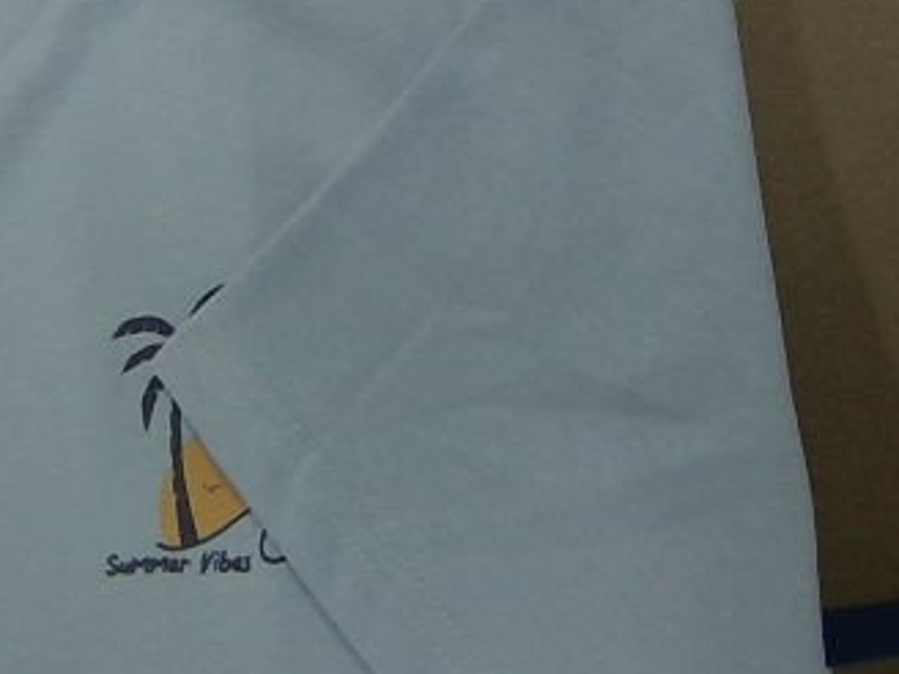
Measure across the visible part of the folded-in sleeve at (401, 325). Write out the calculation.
Physical span ≈ 14.7 cm
Edge pixels: (161, 363), (768, 269)
Apparent span = √((768 − 161)² + (363 − 269)²) = 614 px
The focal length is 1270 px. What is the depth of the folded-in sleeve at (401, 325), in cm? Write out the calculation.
Distance = focal length × physical span ÷ apparent span = 1270 × 14.7 ÷ 614 = 30.4 cm
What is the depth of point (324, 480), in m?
0.293
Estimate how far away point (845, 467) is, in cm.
25.4
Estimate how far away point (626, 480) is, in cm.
26.6
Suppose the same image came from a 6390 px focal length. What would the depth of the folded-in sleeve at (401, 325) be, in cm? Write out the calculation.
Distance = focal length × physical span ÷ apparent span = 6390 × 14.7 ÷ 614 = 153.0 cm
